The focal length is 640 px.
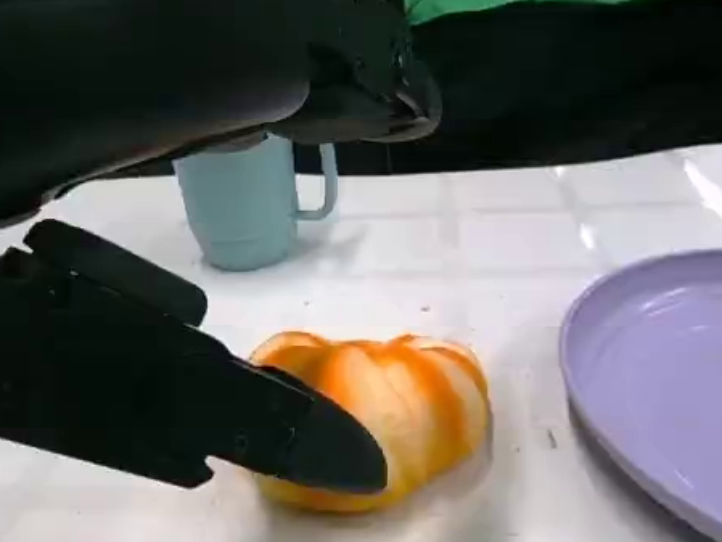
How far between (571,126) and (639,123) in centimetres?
7.4

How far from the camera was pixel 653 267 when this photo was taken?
0.306 meters

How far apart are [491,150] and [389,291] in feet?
1.532

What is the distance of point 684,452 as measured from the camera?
0.788 feet

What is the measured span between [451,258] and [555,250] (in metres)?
0.064

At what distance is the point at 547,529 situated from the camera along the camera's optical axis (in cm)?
22.0

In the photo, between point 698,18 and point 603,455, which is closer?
point 603,455

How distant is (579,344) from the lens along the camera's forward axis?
0.888ft

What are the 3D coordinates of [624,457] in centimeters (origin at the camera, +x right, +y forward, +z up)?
(8.7, 21.4, -6.2)

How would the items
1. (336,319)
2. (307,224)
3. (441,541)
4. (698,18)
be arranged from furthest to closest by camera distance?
(698,18) → (307,224) → (336,319) → (441,541)

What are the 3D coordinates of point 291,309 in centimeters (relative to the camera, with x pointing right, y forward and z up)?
(-4.0, 36.1, -2.2)

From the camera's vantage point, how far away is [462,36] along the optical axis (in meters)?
0.753

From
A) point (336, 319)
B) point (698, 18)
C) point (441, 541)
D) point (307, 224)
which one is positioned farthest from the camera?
point (698, 18)

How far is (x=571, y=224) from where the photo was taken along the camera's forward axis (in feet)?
1.410

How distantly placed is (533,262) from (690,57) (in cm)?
48.8

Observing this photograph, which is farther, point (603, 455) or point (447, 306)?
point (447, 306)

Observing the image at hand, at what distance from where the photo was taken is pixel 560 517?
22.4 cm

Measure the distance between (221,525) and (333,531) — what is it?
0.042 meters

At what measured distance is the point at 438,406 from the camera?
0.748 ft

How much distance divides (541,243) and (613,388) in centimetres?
15.9

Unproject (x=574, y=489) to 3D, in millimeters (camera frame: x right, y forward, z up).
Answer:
(78, 234, -80)

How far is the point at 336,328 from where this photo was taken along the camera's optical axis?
339 mm
